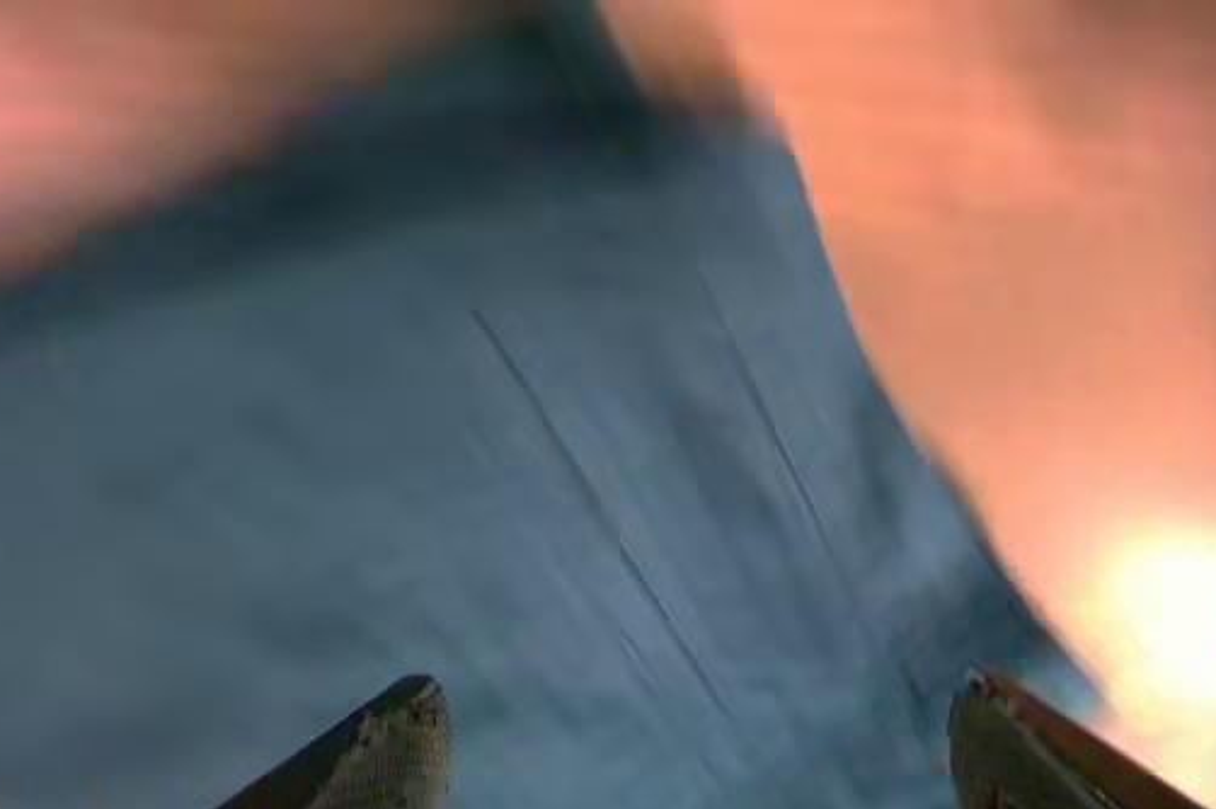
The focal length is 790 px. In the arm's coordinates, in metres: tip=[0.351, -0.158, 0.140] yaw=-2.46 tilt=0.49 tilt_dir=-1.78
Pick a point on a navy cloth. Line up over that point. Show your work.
Navy cloth: at (408, 461)
Spot straight below the gripper: (504, 476)
Offset right in the image ~ -0.027 m
Offset up in the image ~ 0.006 m
Image right, in the arm's axes = (cos(yaw), sin(yaw)) = (cos(-2.46), sin(-2.46)) = (-0.777, -0.630)
Image up, in the arm's axes = (-sin(yaw), cos(yaw)) = (0.630, -0.777)
Move = offset right * image right + offset up * image up = -0.027 * (-0.777, -0.630) + 0.006 * (0.630, -0.777) = (0.025, 0.012) m
Target = tip + move = (0.351, -0.158) + (0.025, 0.012) = (0.376, -0.146) m
Distance to move = sqrt(0.025**2 + 0.012**2) = 0.028 m
Lined up before moving (within 0.02 m)? 0.028 >= 0.02, so no
